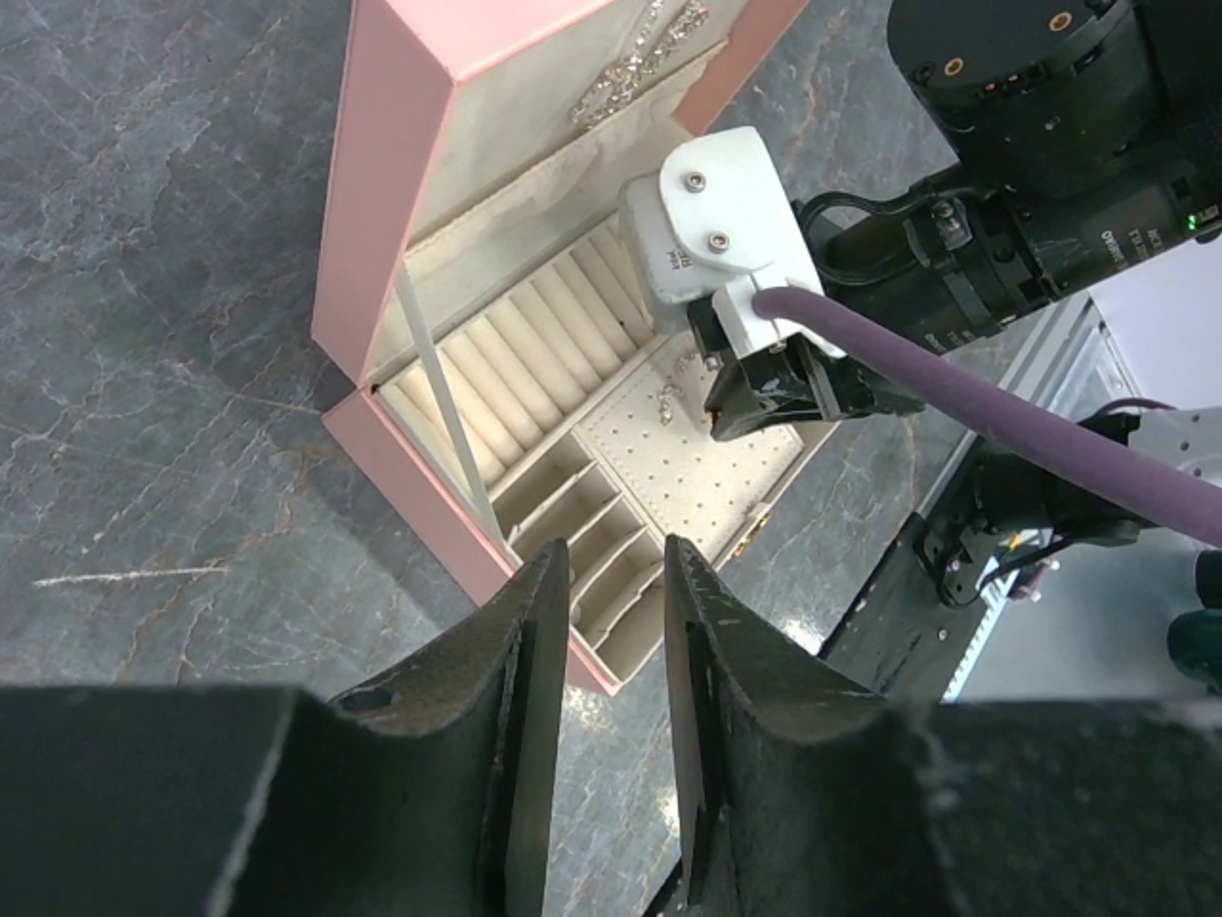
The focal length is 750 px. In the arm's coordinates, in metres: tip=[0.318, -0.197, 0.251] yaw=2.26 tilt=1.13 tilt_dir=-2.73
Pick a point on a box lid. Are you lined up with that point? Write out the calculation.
Box lid: at (489, 109)
Going straight down, the gripper lands at: (362, 577)
Error right in the picture ≈ -0.009 m (as if seen from straight overhead; perspective puts the point's pixel right of the landing spot)
Error up in the picture ≈ 0.129 m
Picture right, in the arm's axes = (cos(yaw), sin(yaw)) = (cos(2.26), sin(2.26)) = (-0.636, 0.772)
Picture up, in the arm's axes = (-sin(yaw), cos(yaw)) = (-0.772, -0.636)
Move = error right × picture right + error up × picture up = -0.009 × (-0.636, 0.772) + 0.129 × (-0.772, -0.636) = (-0.094, -0.089) m
New position = tip + move = (0.318, -0.197) + (-0.094, -0.089) = (0.224, -0.286) m
Distance to move = √((-0.094)² + (-0.089)²) = 0.129 m
Lined up (within 0.02 m)? 0.129 ≥ 0.02, so no
